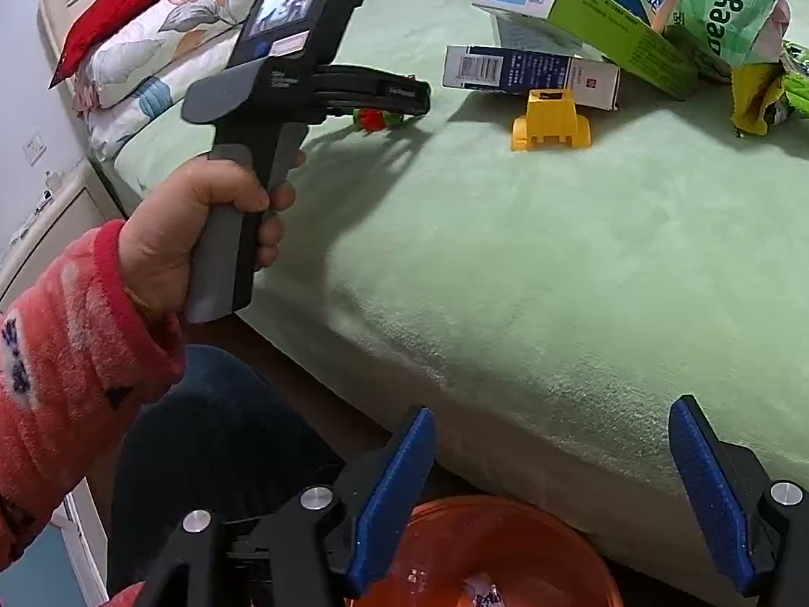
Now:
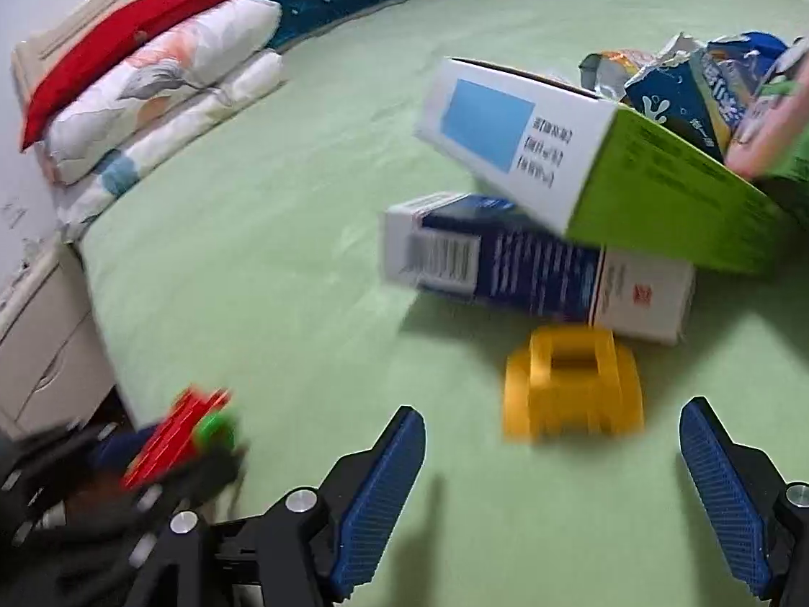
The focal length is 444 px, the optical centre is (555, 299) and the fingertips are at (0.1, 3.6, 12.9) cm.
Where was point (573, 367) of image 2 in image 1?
[550, 97]
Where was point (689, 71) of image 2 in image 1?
out of view
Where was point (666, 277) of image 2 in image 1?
[604, 74]
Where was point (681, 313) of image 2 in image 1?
[613, 92]
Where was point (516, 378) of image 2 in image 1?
[520, 121]
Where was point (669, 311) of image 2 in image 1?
[606, 91]
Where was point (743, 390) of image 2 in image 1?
[649, 130]
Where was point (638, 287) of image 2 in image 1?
[589, 78]
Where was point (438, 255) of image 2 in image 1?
[478, 68]
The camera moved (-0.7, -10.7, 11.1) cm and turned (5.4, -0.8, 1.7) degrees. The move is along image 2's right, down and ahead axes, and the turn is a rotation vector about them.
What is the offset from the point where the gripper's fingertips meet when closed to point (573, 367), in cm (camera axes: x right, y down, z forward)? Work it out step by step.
Same point in image 1: (550, 97)
Lens distortion: too large to triangulate
Estimated depth ≈ 13.1 cm
Right of the camera = (x − centre x) × depth / focal length = (573 − 555) × 13.1 / 444 = 0.5 cm
Down from the camera = (y − centre y) × depth / focal length = (367 − 299) × 13.1 / 444 = 2.0 cm
From the fingertips = (right, down, depth) − fingertips = (0.5, 2.0, 13.1) − (0.1, 3.6, 12.9) = (0.4, -1.6, 0.2) cm
Would the fingertips close on that exact spot? maybe
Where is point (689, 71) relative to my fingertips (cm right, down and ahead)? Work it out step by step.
Same point in image 1: out of view, so can't triangulate
Estimated depth ≈ 18.0 cm
Right of the camera ≈ 6.2 cm
Down from the camera ≈ -10.6 cm
From the fingertips = (right, down, depth) − fingertips = (6.2, -10.6, 18.0) − (0.1, 3.6, 12.9) = (6.1, -14.2, 5.1) cm
Would the fingertips close on that exact spot? no
